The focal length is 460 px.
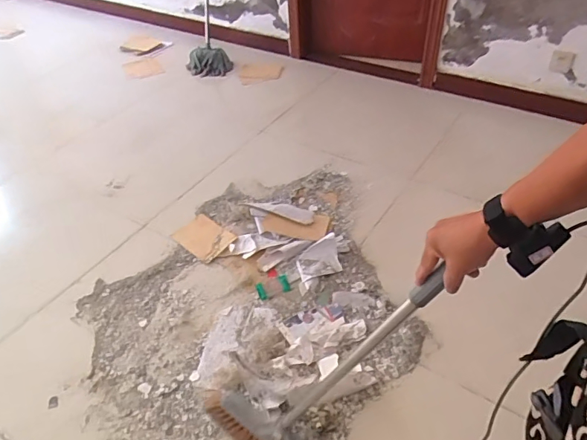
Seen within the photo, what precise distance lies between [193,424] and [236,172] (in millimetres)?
1141

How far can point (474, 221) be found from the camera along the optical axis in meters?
0.531

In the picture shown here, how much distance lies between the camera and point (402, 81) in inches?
102.27

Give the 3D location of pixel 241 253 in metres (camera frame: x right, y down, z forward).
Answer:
(-0.192, 0.122, 1.695)

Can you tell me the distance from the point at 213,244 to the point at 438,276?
1.236 meters

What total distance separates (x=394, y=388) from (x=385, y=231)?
2.213 ft

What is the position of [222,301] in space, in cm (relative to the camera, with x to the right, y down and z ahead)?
(-24.3, 28.1, 157.5)

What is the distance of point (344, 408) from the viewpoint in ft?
4.158

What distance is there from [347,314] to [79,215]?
1.236 metres

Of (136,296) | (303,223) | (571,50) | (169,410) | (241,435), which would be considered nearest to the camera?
(241,435)

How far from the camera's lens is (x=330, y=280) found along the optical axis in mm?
1599

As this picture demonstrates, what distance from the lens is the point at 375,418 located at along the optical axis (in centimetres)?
126.8

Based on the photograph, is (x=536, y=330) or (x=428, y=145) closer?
(x=536, y=330)

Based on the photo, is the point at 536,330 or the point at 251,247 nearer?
the point at 536,330

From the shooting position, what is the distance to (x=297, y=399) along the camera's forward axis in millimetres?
1265

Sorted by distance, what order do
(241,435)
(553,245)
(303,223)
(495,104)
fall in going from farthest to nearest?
(495,104) → (303,223) → (241,435) → (553,245)

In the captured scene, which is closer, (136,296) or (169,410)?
(169,410)

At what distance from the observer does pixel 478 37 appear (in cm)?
226.2

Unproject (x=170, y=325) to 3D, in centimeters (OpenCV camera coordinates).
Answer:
(-40.4, 34.7, 150.9)

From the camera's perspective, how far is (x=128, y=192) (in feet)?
6.674

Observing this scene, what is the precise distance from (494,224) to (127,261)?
148.0 cm

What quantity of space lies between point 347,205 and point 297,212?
0.693 feet

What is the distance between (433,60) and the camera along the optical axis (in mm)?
2583
